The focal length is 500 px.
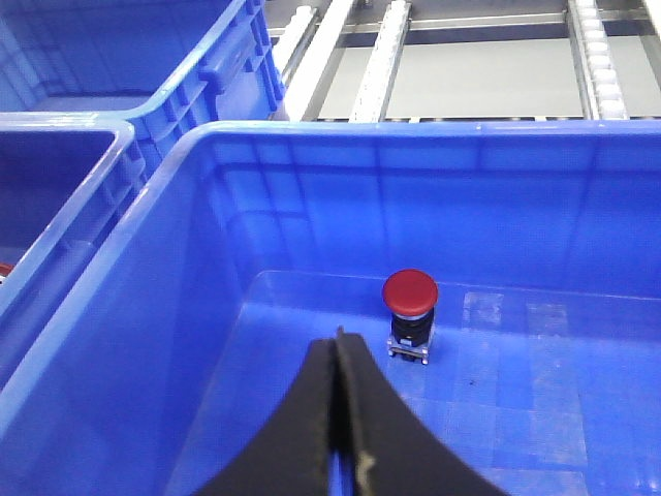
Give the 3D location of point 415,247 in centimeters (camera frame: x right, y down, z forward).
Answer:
(6.6, 0.8, 41.2)

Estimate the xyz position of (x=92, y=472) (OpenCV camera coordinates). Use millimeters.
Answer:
(-131, 127, 276)

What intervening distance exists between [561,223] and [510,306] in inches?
3.34

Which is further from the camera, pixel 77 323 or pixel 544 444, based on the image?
pixel 544 444

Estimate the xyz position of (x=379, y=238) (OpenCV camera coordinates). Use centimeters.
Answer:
(3.7, 0.1, 41.3)

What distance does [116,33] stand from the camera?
2.245ft

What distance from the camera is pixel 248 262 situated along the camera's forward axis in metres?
0.456

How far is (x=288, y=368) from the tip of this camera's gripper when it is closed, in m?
0.298

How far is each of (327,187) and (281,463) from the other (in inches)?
12.71

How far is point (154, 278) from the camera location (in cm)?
32.6

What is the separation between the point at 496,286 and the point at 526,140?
0.488 ft

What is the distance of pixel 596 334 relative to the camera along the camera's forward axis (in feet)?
1.263

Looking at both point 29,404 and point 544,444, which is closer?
point 29,404

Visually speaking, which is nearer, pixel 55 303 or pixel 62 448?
pixel 62 448

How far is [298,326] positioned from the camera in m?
0.430

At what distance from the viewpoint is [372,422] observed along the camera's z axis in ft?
0.258

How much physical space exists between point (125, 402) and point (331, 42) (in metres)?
0.618

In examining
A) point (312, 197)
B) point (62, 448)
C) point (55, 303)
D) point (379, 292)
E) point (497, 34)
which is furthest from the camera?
point (497, 34)

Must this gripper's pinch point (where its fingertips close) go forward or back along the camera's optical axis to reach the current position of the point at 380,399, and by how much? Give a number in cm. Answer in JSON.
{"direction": "back", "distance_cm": 3.2}

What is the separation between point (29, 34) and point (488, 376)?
75.1 cm

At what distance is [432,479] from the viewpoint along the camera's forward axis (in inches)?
2.50

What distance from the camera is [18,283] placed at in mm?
283

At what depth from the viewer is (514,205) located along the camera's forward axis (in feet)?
1.173

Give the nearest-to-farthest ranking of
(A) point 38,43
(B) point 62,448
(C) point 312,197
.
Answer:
(B) point 62,448, (C) point 312,197, (A) point 38,43

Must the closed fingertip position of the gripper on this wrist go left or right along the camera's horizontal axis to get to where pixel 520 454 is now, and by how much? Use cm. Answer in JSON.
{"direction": "right", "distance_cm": 12.2}

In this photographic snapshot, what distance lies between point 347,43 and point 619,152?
2.112 feet

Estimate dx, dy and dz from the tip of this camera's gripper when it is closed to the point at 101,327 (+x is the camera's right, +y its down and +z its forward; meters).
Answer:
(-0.128, 0.017, 0.162)
